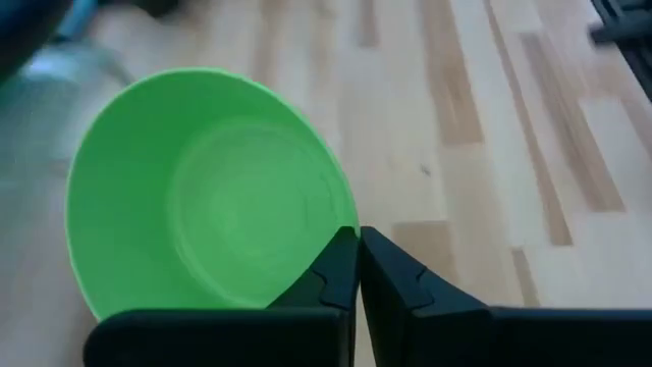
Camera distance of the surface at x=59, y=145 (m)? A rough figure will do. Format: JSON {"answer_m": 0.42}
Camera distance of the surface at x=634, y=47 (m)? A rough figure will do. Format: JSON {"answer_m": 0.31}
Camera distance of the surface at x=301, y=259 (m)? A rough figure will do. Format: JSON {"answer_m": 0.15}
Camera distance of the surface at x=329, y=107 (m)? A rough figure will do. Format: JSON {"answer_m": 0.36}
